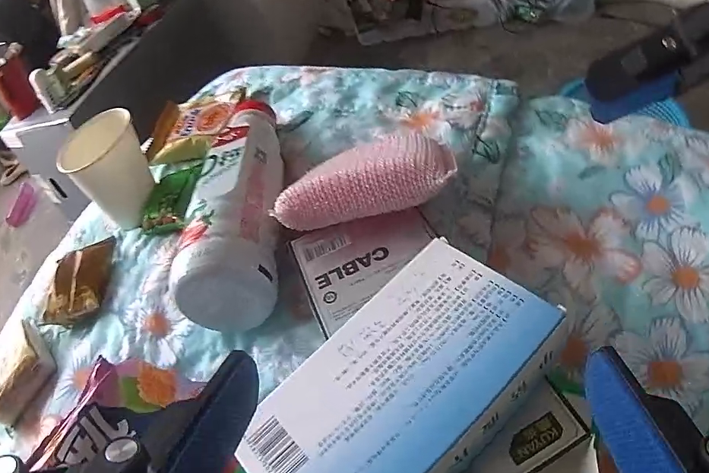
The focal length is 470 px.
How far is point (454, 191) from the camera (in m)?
0.310
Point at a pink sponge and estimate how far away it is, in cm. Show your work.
Position in the image: (393, 173)
Endpoints: (276, 202), (453, 157)
Apparent size = √((453 - 276)² + (202 - 157)²) = 183 px
True size ≈ 10.1 cm
Distance from the camera = focal length × true size / apparent size = 470 × 10.1 / 183 = 25.9 cm
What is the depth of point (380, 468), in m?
0.145
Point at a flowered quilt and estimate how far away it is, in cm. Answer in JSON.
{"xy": [659, 231], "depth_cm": 28.5}
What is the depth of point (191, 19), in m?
1.041
